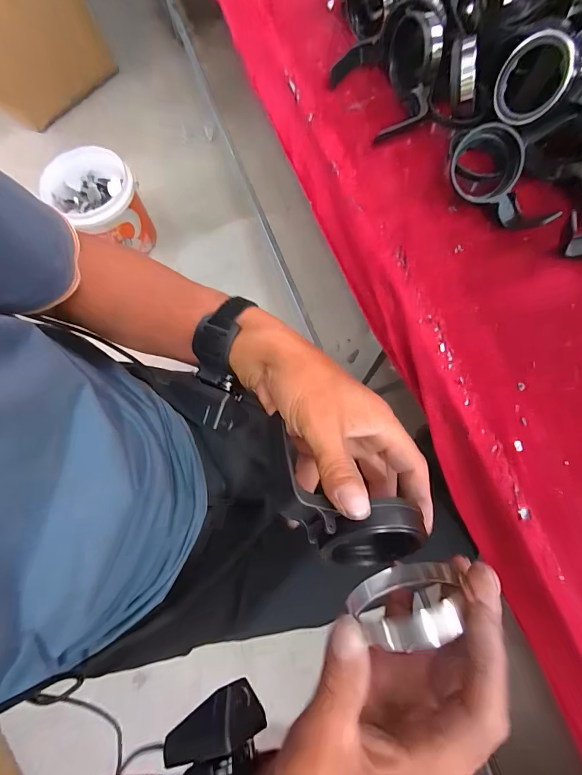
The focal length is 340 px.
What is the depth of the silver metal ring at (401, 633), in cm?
19.8
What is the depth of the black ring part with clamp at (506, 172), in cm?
35.2
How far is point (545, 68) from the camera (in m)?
0.334
